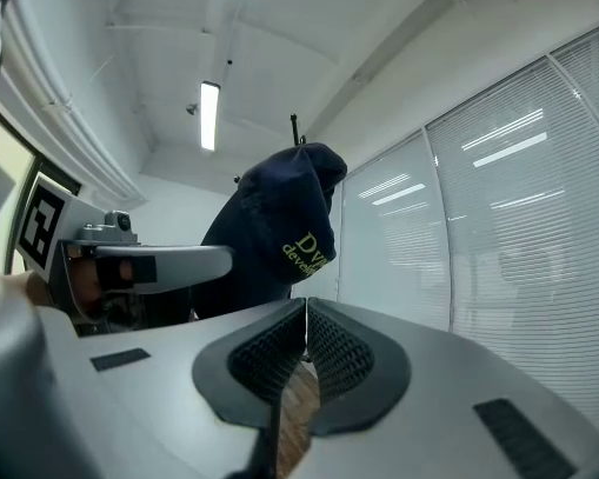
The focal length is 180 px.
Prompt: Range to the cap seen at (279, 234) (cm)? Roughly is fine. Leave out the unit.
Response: 14

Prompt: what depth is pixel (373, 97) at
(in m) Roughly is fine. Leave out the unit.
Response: 1.62

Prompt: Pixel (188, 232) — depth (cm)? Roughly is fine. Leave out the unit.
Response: 314

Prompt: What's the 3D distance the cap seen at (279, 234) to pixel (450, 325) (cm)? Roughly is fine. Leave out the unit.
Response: 133

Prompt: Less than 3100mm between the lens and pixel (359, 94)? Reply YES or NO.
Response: YES

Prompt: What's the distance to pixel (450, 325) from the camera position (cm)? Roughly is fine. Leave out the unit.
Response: 87

